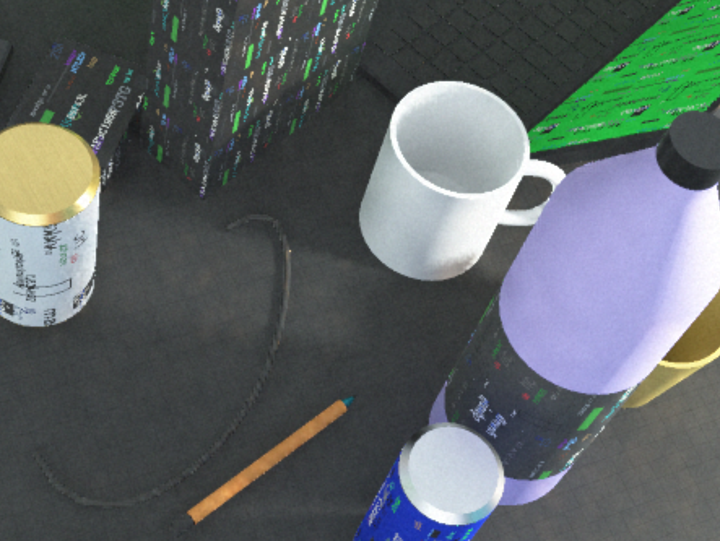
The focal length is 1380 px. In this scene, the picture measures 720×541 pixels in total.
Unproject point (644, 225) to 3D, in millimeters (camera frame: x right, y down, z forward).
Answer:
(123, -20, 594)

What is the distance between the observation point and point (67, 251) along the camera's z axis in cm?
74.6

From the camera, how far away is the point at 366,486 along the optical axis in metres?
0.80

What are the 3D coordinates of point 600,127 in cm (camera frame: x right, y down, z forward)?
(15.0, -8.9, 85.7)

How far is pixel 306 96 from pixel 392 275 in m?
0.13

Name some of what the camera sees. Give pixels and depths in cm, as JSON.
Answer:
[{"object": "pen", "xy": [259, 468], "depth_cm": 78.7}, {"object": "mug", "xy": [454, 158], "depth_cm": 90.2}]

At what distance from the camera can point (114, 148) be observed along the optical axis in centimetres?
85.4

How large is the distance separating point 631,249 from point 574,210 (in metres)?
0.03

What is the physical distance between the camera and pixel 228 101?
79.7cm

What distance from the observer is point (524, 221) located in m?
0.89

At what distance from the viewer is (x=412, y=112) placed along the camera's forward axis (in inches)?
33.51

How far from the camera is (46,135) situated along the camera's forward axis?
736 millimetres

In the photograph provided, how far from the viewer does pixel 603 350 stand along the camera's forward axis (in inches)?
25.33
